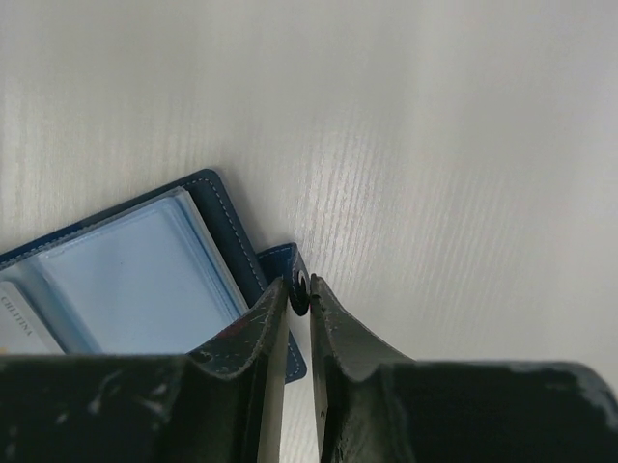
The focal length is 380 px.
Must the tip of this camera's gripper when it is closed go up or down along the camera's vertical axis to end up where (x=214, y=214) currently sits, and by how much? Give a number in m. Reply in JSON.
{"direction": "up", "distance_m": 0.028}

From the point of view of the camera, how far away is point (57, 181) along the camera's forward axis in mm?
149

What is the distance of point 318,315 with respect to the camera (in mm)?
102

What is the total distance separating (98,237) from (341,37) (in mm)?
128

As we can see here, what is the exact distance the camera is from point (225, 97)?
0.497ft

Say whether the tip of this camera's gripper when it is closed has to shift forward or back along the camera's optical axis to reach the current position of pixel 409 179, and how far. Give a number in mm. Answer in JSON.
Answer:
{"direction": "forward", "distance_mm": 23}

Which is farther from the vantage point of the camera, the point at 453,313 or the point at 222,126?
the point at 453,313

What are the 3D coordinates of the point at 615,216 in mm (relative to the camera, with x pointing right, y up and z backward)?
(161, 10, -196)

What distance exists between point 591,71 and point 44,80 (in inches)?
9.23

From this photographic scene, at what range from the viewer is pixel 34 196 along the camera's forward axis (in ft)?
0.488

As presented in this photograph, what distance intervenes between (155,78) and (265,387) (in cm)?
13.4

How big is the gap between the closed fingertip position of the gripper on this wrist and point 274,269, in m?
0.022

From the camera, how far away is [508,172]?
18.0 centimetres

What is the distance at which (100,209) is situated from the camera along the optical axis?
154 mm

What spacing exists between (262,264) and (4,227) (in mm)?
104

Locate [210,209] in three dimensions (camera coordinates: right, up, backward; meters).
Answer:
(-0.041, 0.010, -0.156)

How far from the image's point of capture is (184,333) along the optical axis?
16.5 cm

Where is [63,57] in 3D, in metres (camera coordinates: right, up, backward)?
(-0.091, 0.066, -0.139)

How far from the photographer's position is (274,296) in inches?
4.61

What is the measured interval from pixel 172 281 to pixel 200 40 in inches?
3.84

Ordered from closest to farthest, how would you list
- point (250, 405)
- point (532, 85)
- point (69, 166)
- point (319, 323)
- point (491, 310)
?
1. point (250, 405)
2. point (319, 323)
3. point (69, 166)
4. point (532, 85)
5. point (491, 310)

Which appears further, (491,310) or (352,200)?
(491,310)

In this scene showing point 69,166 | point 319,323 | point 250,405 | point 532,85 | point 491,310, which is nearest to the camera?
point 250,405

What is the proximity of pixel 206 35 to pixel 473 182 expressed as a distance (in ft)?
0.436

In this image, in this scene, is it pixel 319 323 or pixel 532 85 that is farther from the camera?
pixel 532 85

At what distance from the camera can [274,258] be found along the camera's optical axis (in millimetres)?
166

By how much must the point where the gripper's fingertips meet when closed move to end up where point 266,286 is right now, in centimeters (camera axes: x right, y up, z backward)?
(-1.5, -0.2, -1.5)
